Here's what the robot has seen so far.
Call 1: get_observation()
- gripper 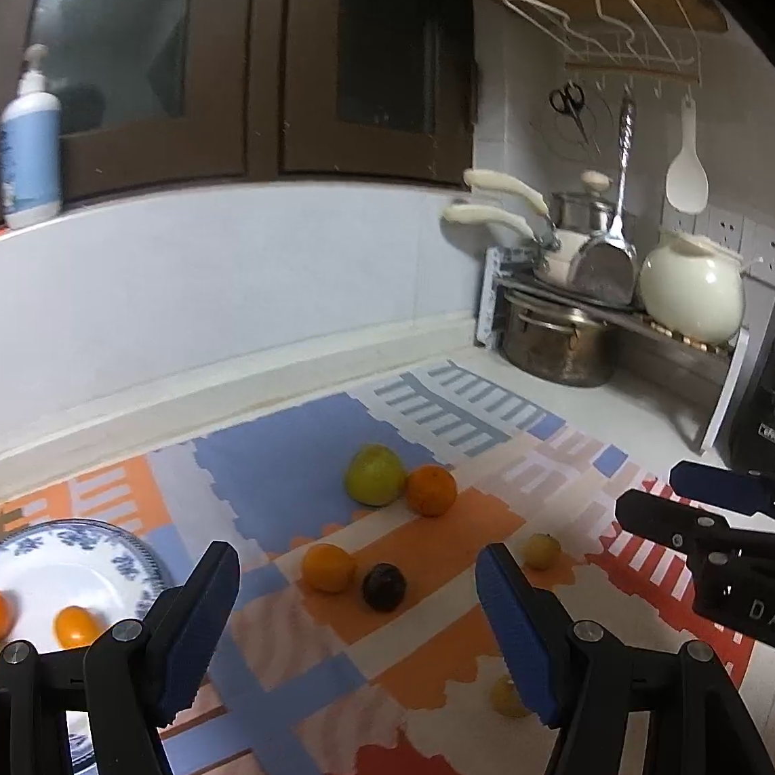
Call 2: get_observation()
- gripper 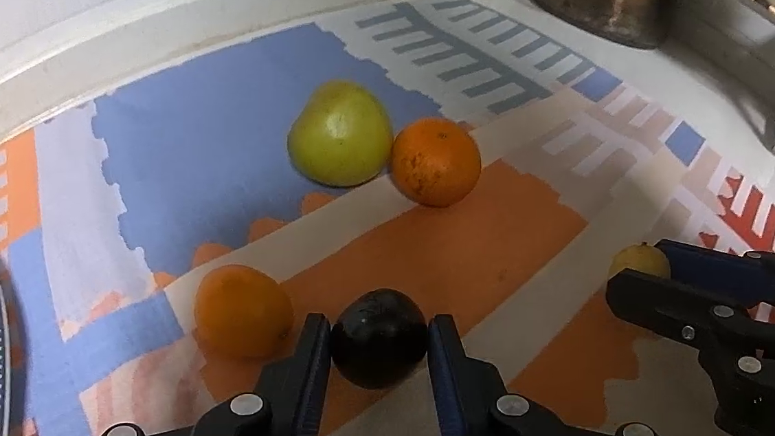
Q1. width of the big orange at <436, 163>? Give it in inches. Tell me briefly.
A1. Close to 1.6 inches.

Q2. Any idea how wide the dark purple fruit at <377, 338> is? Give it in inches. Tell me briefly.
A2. About 1.2 inches, judging by the image.

